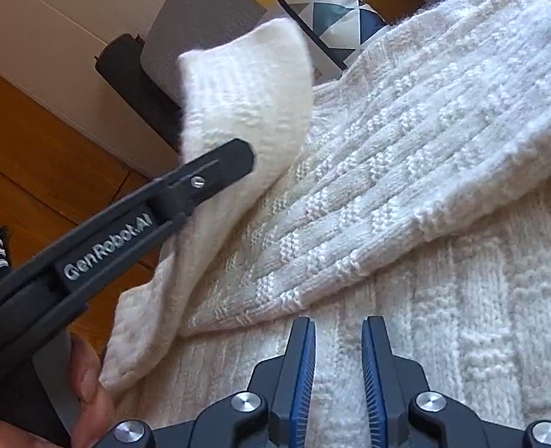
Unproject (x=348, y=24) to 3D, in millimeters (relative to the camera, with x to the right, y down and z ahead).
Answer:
(126, -376, 640)

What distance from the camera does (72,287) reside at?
0.348 ft

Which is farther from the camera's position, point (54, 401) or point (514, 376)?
point (54, 401)

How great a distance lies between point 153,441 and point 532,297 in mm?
110

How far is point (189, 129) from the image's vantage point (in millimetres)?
178

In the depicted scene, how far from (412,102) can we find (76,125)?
1536mm

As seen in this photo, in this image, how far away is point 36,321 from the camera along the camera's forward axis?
0.323ft

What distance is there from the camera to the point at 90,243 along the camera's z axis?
0.109 meters

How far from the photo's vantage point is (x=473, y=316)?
10.7cm

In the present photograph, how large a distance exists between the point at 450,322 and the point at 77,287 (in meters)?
0.120

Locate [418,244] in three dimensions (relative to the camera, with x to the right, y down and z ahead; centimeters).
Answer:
(5.3, 0.8, 13.5)

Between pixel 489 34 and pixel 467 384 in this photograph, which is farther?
pixel 489 34

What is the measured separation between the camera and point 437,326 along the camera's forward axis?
4.51 inches

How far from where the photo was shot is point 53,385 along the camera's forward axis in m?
0.124

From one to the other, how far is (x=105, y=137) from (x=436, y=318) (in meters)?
1.541

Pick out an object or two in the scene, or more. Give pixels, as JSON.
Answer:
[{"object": "cuff", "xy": [248, 102]}]

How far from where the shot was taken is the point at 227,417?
0.075 metres

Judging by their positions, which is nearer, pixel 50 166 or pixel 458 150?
pixel 458 150
